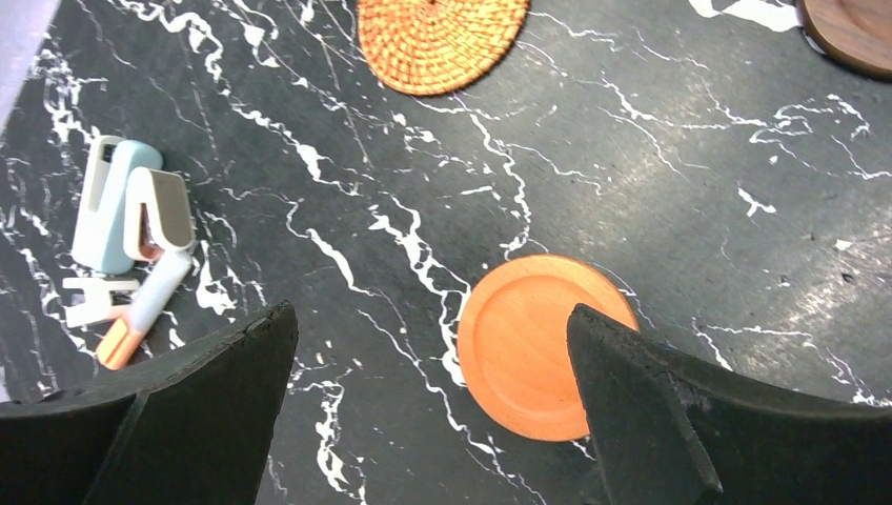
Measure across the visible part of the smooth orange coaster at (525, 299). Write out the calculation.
True size: about 8.9 cm
Edge pixels: (500, 423), (578, 262)
Apparent size = sqrt((578 - 500)^2 + (423 - 262)^2) = 179 px
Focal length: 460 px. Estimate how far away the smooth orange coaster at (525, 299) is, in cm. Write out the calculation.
Distance = focal length * true size / apparent size = 460 * 8.9 / 179 = 22.9 cm
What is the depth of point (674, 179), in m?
0.207
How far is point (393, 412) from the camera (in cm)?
26.1
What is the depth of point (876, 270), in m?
0.176
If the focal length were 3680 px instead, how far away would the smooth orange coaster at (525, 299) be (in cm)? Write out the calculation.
Distance = focal length * true size / apparent size = 3680 * 8.9 / 179 = 183.0 cm
